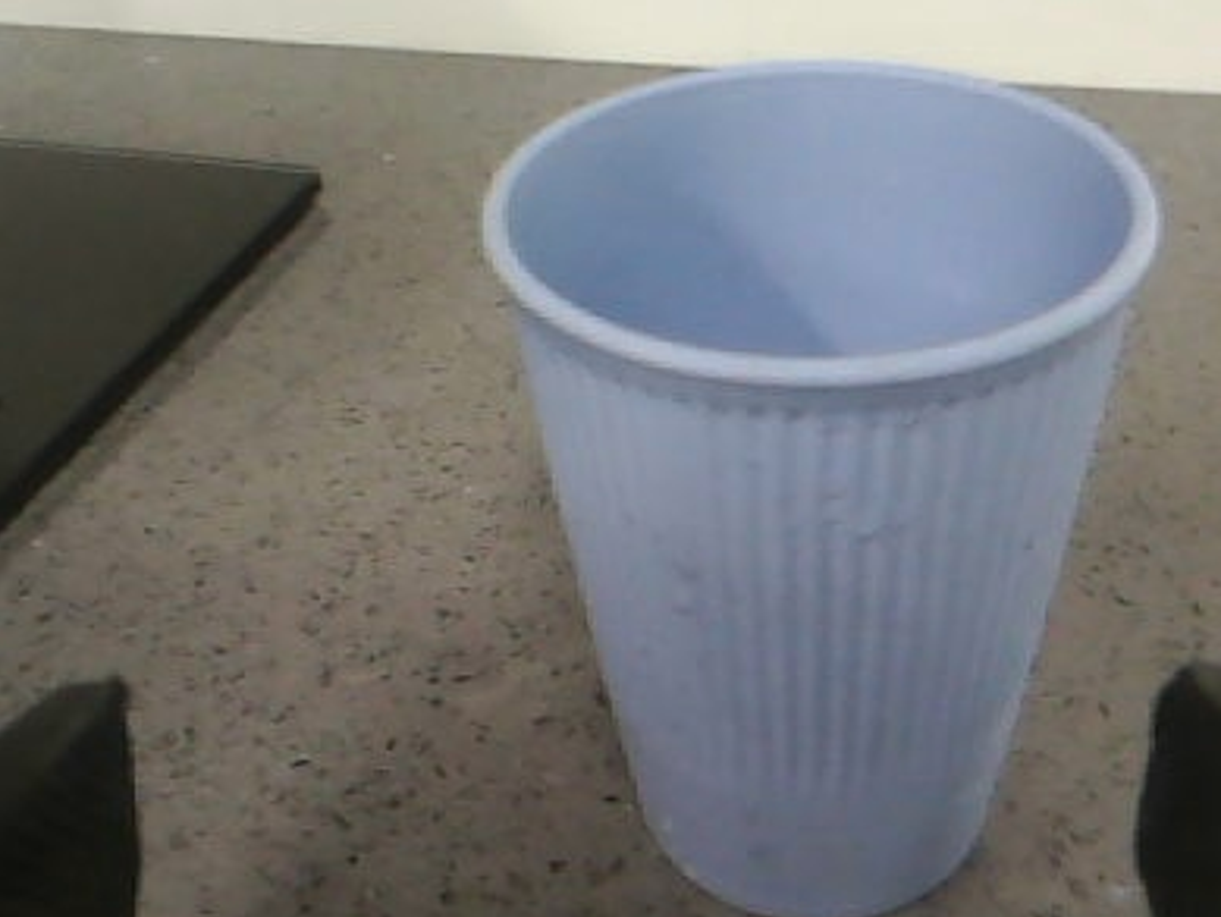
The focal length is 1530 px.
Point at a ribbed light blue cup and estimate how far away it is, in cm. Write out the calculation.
Position in the image: (823, 290)
Opposite edges: (647, 814), (867, 64)
Size in pixels = sqrt((867 - 647)^2 + (814 - 64)^2) = 782 px
Real size ≈ 11.7 cm
Depth = focal length * real size / size in pixels = 1530 * 11.7 / 782 = 22.9 cm
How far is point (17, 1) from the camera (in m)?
0.561
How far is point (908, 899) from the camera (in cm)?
22.9
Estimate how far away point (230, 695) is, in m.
0.274
